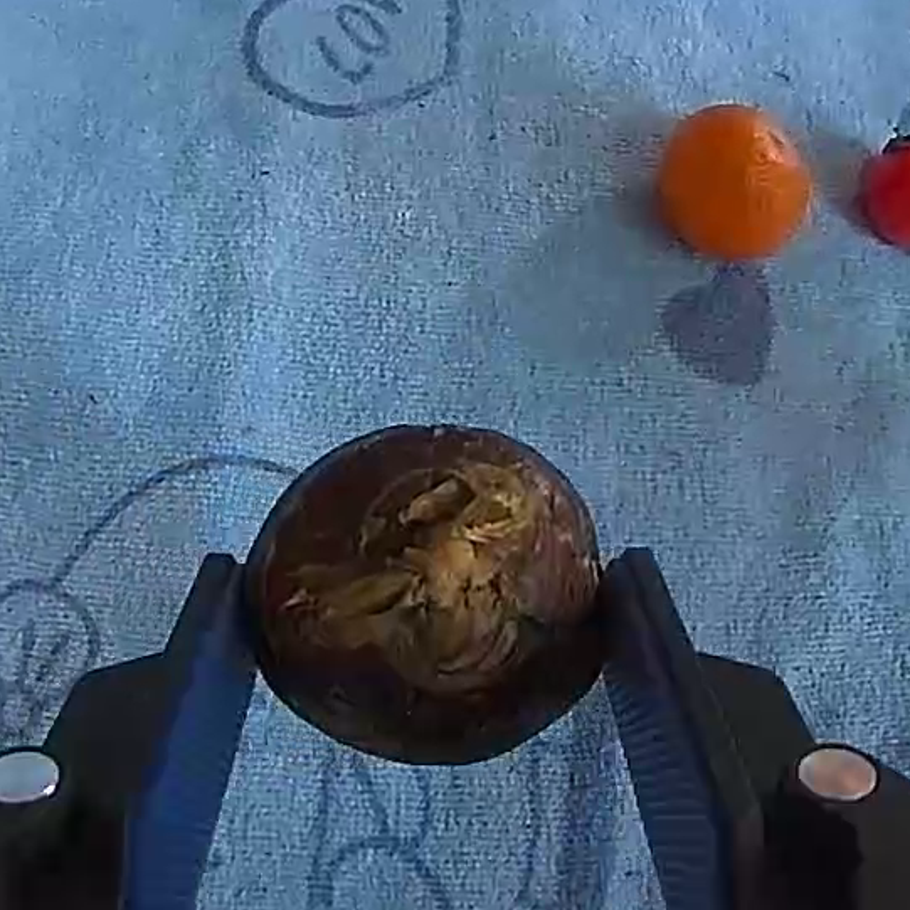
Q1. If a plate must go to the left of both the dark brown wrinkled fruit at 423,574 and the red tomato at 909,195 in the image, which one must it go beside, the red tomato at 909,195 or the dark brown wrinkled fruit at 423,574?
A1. the dark brown wrinkled fruit

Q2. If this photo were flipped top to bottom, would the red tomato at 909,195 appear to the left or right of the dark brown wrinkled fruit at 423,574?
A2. right

